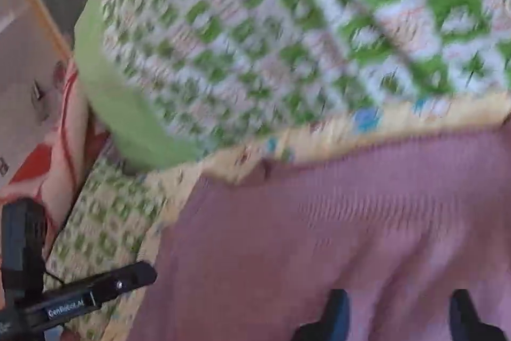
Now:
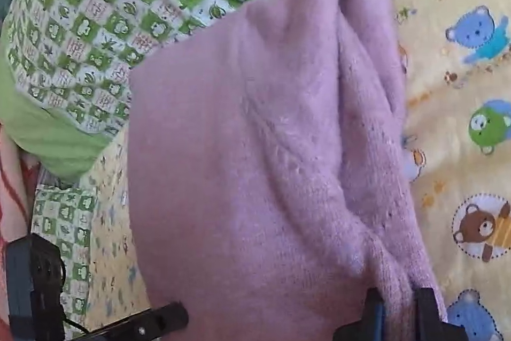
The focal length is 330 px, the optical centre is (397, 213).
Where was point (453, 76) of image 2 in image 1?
out of view
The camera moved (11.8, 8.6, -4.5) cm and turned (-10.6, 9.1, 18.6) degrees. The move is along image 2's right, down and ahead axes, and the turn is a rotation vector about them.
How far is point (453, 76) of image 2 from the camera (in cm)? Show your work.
Match in image 1: out of view, so can't triangulate
Estimated depth ≈ 15.9 cm
